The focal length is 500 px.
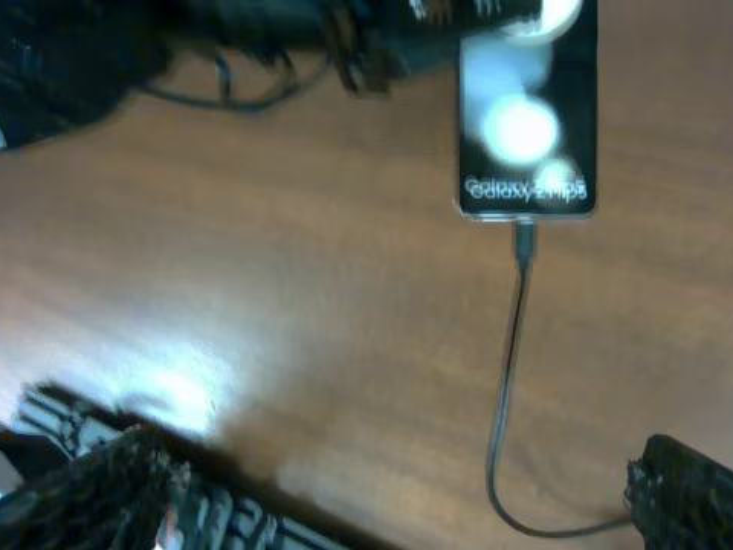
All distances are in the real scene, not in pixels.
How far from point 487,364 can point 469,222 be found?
116mm

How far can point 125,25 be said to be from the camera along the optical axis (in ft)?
0.690

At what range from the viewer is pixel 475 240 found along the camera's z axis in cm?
39.9

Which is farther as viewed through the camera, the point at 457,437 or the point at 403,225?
the point at 403,225

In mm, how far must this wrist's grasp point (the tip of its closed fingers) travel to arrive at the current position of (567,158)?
196

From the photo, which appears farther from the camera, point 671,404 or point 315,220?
point 315,220

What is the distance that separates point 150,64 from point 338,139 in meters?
0.257

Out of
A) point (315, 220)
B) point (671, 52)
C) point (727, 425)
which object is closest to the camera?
point (727, 425)

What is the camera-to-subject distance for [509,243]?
0.388 m

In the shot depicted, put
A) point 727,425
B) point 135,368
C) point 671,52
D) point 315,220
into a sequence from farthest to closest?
1. point 135,368
2. point 315,220
3. point 671,52
4. point 727,425

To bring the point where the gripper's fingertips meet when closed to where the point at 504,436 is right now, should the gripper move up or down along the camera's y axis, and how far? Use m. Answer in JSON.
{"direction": "down", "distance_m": 0.087}

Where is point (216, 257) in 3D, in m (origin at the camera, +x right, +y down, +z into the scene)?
(-0.148, -0.018, 0.506)

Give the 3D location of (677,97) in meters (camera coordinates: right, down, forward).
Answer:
(0.234, -0.134, 0.352)

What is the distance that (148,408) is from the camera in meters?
0.511

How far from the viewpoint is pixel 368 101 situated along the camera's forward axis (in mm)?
462

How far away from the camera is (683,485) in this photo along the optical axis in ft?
0.247

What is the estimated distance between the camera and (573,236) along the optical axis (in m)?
0.368

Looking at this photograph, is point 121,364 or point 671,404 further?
point 121,364

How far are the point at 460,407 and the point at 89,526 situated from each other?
33.5 cm

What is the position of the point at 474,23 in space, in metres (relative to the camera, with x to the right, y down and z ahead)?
(0.051, -0.118, 0.229)

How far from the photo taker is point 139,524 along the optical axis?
8.8 centimetres

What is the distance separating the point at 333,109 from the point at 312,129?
0.092 ft

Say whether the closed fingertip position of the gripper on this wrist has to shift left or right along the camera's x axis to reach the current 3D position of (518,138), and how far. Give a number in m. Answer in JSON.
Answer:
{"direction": "right", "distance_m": 0.068}

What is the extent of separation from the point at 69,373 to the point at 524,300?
1.606 feet

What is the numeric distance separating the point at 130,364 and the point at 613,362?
45.9 centimetres

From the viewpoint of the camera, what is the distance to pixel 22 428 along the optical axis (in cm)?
54.7

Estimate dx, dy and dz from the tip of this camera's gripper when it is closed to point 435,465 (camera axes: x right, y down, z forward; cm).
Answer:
(4.7, 11.4, 29.0)
